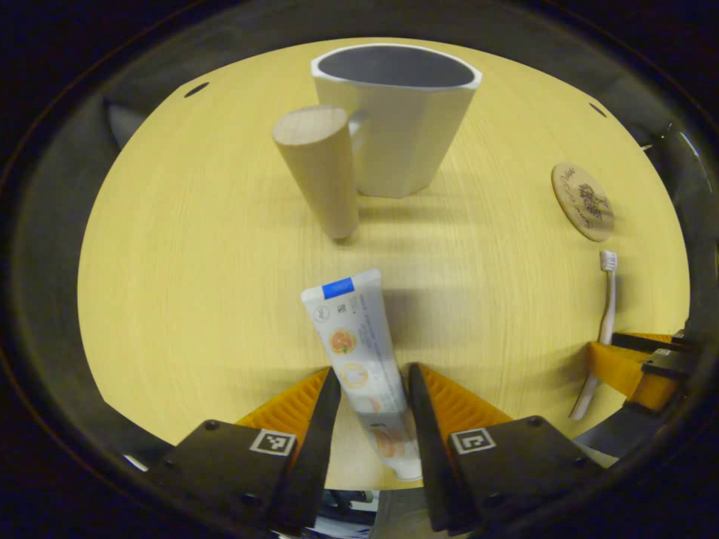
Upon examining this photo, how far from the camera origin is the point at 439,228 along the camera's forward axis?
0.506 ft

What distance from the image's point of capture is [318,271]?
0.156 m

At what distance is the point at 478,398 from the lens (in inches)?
3.64

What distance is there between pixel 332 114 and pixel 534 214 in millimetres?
176

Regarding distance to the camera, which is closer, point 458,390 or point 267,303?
point 458,390

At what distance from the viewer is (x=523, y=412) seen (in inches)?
4.81

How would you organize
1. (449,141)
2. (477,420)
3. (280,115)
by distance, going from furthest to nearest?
(280,115) → (449,141) → (477,420)

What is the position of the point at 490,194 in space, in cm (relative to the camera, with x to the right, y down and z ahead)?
(10.0, -6.7, 15.6)

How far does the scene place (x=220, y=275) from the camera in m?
0.161

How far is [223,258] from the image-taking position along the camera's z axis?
6.41 inches

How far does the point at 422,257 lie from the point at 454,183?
7.3 cm

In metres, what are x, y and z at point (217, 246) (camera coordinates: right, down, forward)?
(-0.114, -0.021, 0.165)

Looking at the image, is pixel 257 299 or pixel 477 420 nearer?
pixel 477 420

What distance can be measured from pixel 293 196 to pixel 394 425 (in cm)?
19.4

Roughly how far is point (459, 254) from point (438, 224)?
27 millimetres

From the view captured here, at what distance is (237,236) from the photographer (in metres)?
0.165

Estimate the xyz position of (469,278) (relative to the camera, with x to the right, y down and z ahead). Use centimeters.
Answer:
(7.3, 0.7, 14.7)

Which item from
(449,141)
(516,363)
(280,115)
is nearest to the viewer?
(449,141)

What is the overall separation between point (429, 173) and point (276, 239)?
0.116m

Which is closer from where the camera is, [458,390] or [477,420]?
[477,420]

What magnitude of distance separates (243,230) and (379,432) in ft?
0.620

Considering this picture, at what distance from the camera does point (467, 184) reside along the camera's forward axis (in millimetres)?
158

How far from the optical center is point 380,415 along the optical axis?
119 mm
